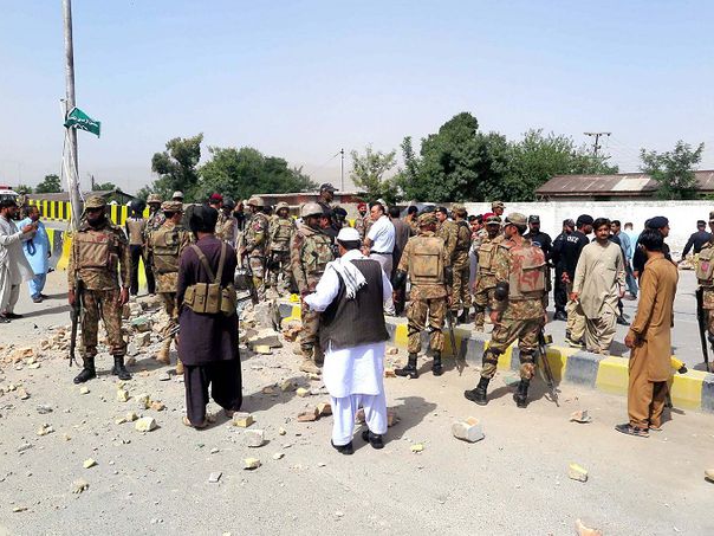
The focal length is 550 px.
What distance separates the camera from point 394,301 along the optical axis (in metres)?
8.78

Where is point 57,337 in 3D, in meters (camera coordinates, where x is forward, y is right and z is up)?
(7.14, -3.78, -0.88)

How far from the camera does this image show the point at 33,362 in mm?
6390

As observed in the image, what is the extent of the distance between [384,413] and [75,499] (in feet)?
7.11

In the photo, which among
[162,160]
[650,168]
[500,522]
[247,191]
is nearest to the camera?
[500,522]

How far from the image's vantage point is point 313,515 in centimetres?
335

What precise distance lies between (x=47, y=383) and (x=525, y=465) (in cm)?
474

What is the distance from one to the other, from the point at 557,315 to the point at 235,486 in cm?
678

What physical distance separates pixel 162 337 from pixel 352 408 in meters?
3.63

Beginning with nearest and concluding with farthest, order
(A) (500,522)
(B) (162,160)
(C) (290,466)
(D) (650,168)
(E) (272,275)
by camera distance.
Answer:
1. (A) (500,522)
2. (C) (290,466)
3. (E) (272,275)
4. (D) (650,168)
5. (B) (162,160)

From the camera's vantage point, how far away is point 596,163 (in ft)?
155

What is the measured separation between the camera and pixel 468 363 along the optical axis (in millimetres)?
6541

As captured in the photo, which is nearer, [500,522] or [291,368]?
[500,522]

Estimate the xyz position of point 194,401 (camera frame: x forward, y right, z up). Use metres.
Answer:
(4.63, -1.34, -1.11)

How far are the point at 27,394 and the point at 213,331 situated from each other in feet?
7.18

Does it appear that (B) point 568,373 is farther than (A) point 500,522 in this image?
Yes

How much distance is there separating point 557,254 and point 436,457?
517 cm

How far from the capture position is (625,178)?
1147 inches

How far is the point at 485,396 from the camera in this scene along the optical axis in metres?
5.23

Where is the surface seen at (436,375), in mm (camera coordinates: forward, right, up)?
(6121, 892, -1198)

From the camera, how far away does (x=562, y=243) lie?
826 cm

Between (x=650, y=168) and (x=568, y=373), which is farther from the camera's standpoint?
(x=650, y=168)

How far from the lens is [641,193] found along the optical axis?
88.3 feet
